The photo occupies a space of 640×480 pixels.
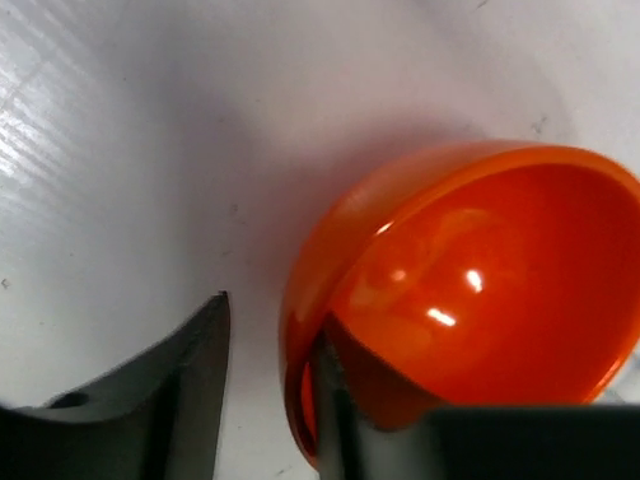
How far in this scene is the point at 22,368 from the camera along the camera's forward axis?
0.152 metres

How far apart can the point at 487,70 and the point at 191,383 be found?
134 millimetres

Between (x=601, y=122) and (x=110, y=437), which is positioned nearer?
(x=110, y=437)

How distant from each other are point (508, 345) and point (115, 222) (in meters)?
0.143

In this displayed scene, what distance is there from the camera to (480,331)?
0.615ft

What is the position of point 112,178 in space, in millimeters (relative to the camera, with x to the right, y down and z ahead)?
(-58, -17, 137)

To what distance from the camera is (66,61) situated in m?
0.120

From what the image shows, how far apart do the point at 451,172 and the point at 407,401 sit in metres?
0.062

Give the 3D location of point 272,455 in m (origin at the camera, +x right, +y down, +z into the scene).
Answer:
(-0.020, 0.092, 0.210)

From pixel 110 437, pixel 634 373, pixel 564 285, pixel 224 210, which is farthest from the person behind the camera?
pixel 634 373

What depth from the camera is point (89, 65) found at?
12.2 cm

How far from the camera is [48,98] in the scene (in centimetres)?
12.2

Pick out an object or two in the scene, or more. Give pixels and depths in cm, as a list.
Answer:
- bowl [493,284]: 18.2 cm

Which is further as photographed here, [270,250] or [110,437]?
[270,250]

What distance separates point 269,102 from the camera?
0.142 metres

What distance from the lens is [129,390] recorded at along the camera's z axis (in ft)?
0.255

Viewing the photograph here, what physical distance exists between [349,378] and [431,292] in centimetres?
10.1

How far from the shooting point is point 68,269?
0.143 metres
